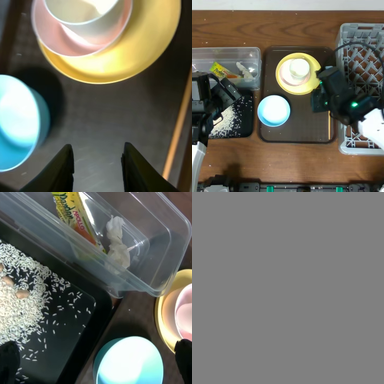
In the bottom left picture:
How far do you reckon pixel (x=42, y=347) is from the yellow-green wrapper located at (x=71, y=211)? 213 mm
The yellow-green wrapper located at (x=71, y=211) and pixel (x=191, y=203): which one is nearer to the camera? the yellow-green wrapper located at (x=71, y=211)
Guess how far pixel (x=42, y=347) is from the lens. 259 mm
